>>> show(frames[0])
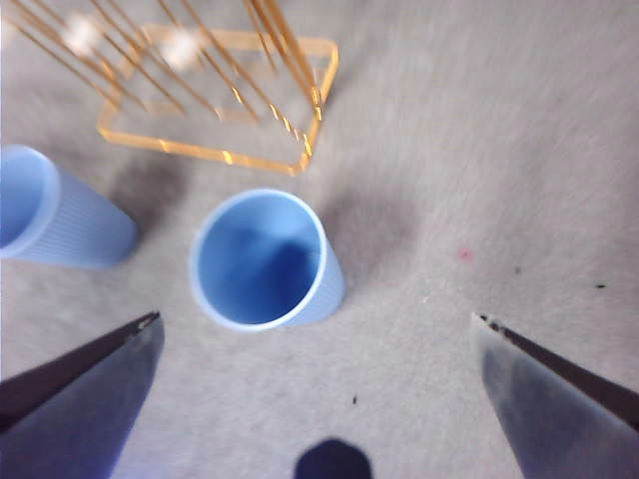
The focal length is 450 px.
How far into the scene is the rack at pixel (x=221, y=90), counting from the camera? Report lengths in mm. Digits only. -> 431
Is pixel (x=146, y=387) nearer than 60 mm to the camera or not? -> no
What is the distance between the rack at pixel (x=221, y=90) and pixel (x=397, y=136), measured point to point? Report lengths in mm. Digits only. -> 179
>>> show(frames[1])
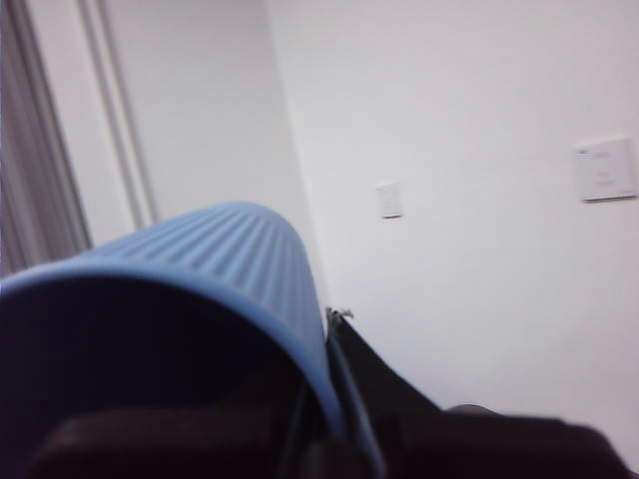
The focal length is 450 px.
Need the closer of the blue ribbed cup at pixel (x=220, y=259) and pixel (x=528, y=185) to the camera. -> blue ribbed cup at pixel (x=220, y=259)
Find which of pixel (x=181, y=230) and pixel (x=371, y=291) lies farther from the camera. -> pixel (x=371, y=291)
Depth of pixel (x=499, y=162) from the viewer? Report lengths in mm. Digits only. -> 813
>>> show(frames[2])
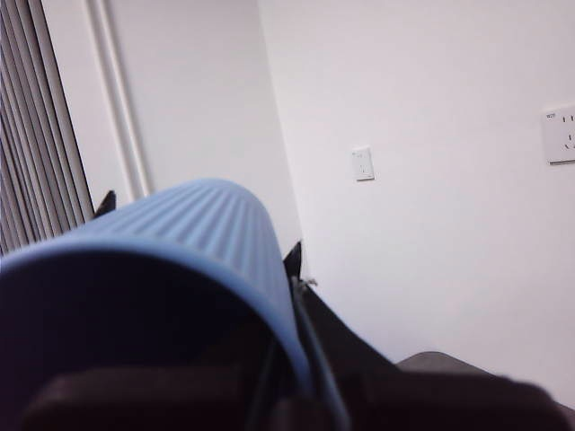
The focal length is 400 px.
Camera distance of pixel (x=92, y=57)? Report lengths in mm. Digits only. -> 1157
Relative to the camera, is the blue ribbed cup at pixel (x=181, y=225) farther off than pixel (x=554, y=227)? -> no
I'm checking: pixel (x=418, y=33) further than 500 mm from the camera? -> yes
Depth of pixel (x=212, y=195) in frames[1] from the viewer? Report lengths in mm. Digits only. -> 1295
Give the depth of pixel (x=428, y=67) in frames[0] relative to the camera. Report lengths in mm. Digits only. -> 382
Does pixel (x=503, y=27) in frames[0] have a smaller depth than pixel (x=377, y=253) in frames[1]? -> yes
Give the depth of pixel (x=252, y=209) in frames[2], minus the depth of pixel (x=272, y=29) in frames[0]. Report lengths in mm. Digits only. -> -143
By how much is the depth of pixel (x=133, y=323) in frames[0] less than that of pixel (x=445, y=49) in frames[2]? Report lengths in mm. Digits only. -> 666
